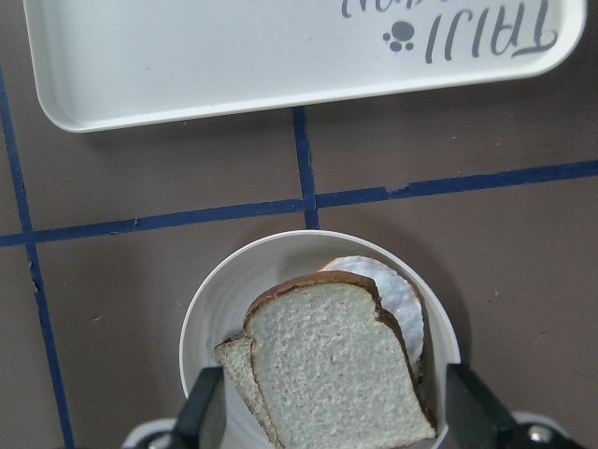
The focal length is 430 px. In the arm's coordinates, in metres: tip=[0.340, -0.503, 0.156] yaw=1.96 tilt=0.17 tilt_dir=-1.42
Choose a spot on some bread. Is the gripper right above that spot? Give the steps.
Bread: at (333, 369)
Spot straight below the gripper: (351, 311)
Gap right in the image ≈ -0.013 m
Gap up in the image ≈ -0.040 m
Image right, in the arm's axes = (cos(yaw), sin(yaw)) = (cos(1.96), sin(1.96)) = (-0.379, 0.925)
Image up, in the arm's axes = (-sin(yaw), cos(yaw)) = (-0.925, -0.379)
Move = gap right * image right + gap up * image up = -0.013 * (-0.379, 0.925) + (-0.040) * (-0.925, -0.379) = (0.042, 0.003) m
Goal = tip + move = (0.340, -0.503) + (0.042, 0.003) = (0.382, -0.500) m
Distance to move = sqrt(0.042^2 + 0.003^2) = 0.042 m
Lined up (within 0.02 m)? 0.042 >= 0.02, so no
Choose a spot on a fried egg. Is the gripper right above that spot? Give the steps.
Fried egg: at (393, 289)
Spot straight below the gripper: (351, 311)
Gap right in the image ≈ 0.026 m
Gap up in the image ≈ 0.007 m
Image right, in the arm's axes = (cos(yaw), sin(yaw)) = (cos(1.96), sin(1.96)) = (-0.379, 0.925)
Image up, in the arm's axes = (-sin(yaw), cos(yaw)) = (-0.925, -0.379)
Move = gap right * image right + gap up * image up = 0.026 * (-0.379, 0.925) + 0.007 * (-0.925, -0.379) = (-0.016, 0.021) m
Goal = tip + move = (0.340, -0.503) + (-0.016, 0.021) = (0.324, -0.482) m
Distance to move = sqrt((-0.016)^2 + 0.021^2) = 0.026 m
Lined up (within 0.02 m)? 0.026 >= 0.02, so no
